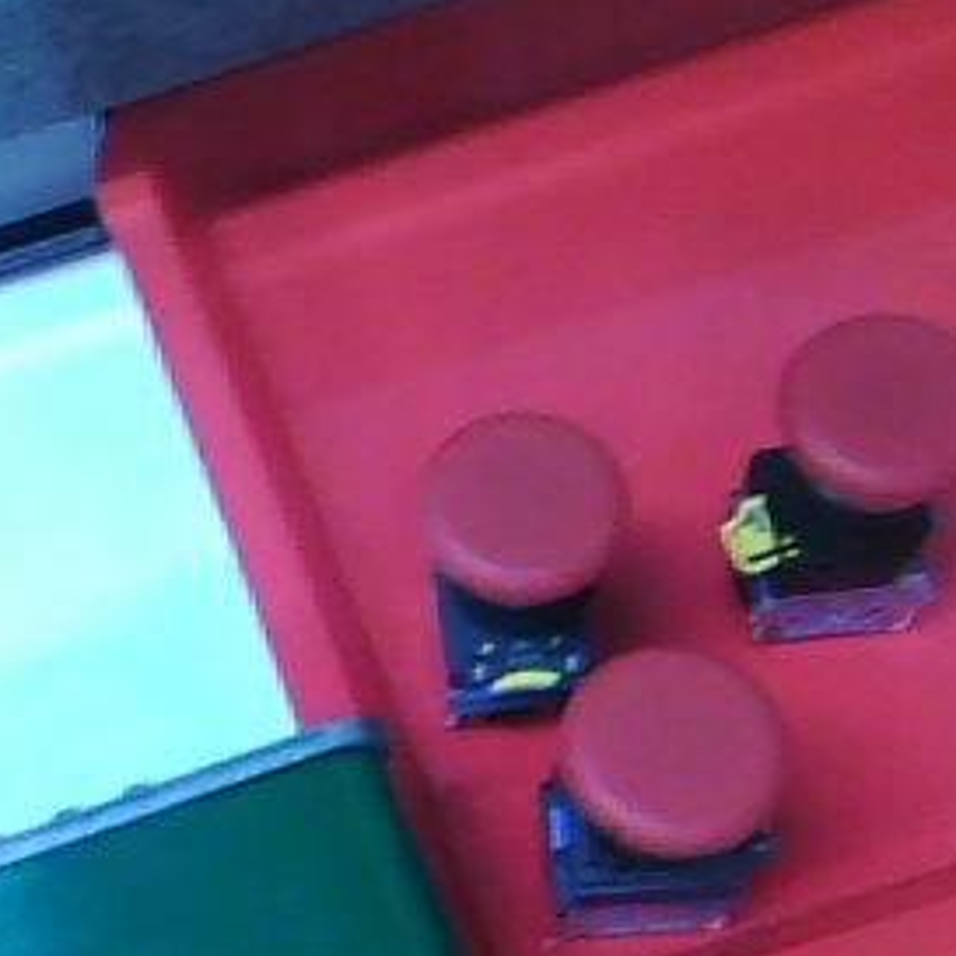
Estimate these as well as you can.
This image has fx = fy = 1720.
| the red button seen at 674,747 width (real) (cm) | 3.6 |
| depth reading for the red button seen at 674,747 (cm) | 29.1 |
